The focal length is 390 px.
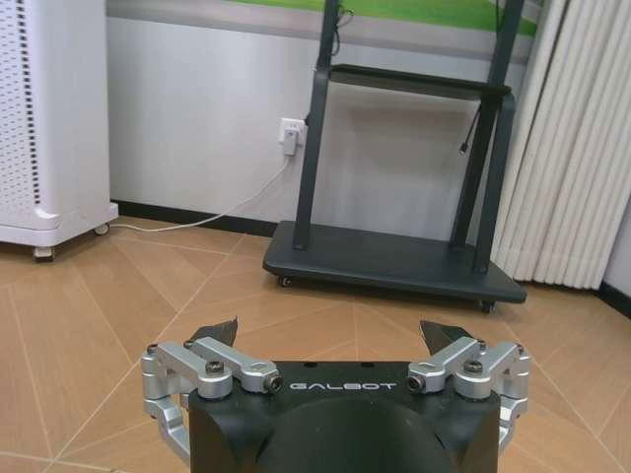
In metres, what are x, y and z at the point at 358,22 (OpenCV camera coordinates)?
(0.152, -0.701, 1.233)

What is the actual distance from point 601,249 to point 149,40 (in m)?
1.637

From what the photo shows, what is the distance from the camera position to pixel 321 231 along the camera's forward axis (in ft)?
4.297

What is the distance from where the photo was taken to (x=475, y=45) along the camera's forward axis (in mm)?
1226

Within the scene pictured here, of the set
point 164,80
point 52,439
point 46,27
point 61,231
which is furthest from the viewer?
point 164,80

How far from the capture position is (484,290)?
993 mm

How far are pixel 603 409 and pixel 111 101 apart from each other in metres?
1.624

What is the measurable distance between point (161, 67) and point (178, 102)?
0.128m

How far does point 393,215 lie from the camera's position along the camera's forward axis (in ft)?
4.600

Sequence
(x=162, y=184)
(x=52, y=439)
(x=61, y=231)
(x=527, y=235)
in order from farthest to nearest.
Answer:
(x=162, y=184) > (x=527, y=235) > (x=61, y=231) > (x=52, y=439)

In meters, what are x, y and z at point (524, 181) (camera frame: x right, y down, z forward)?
(0.657, -0.180, 1.185)

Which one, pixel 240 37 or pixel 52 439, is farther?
pixel 240 37

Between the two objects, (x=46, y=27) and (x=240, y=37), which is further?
(x=240, y=37)

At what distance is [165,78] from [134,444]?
1.196m

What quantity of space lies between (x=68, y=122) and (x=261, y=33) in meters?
0.661

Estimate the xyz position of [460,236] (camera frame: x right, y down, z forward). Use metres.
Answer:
(0.500, -0.013, 1.289)

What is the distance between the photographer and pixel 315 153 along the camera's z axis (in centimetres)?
107.2

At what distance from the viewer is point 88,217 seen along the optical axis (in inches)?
43.59

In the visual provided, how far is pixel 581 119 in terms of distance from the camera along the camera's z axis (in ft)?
3.717

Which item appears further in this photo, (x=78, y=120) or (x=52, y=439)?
(x=78, y=120)

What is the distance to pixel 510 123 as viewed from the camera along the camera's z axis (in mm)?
1055

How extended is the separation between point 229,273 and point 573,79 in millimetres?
1133

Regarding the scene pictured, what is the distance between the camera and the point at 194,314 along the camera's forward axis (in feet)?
2.842
